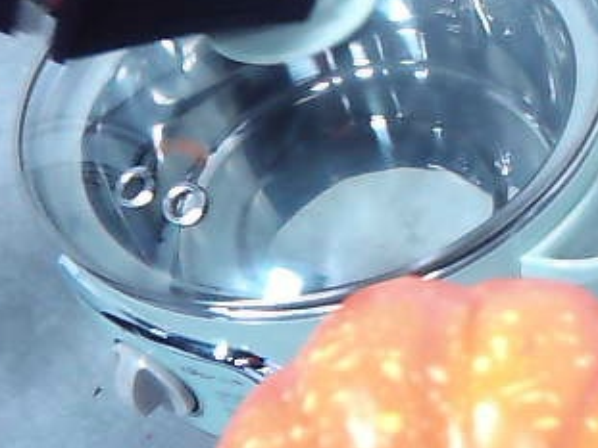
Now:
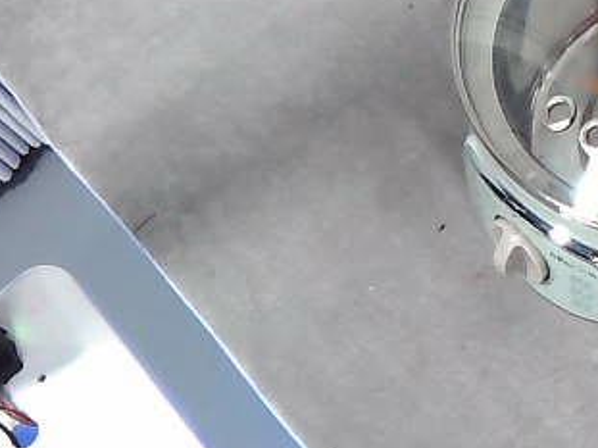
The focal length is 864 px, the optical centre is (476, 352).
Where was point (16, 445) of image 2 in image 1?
out of view
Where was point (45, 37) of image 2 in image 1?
out of view
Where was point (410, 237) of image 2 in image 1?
[58, 411]
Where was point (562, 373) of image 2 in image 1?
out of view
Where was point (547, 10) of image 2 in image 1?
[162, 117]
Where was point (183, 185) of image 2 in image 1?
out of view
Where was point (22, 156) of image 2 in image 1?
out of view
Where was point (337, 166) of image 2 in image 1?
out of view
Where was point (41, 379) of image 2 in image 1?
out of view
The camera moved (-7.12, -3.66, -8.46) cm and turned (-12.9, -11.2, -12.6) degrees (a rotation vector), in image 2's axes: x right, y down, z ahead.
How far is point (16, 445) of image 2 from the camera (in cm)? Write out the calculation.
Match in image 1: out of view, so can't triangulate
Estimated depth ≈ 54.6 cm
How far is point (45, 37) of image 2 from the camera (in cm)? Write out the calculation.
Match in image 1: out of view, so can't triangulate
Estimated depth ≈ 68.2 cm
